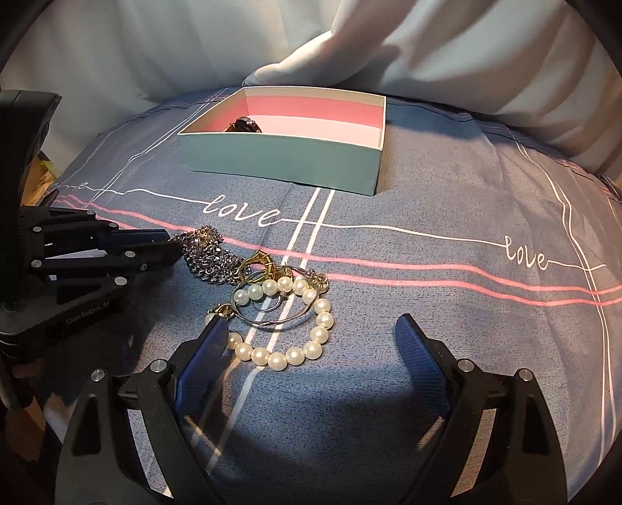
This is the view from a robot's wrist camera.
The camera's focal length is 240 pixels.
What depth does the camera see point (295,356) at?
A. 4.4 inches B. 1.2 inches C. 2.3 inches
A.
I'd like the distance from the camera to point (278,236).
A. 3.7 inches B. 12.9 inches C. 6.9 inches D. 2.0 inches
C.
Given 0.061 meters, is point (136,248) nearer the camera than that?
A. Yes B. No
B.
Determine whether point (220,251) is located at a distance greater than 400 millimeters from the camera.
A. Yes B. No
B.
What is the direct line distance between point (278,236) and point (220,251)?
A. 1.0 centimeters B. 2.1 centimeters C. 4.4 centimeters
C.
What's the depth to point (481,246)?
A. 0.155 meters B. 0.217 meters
A.
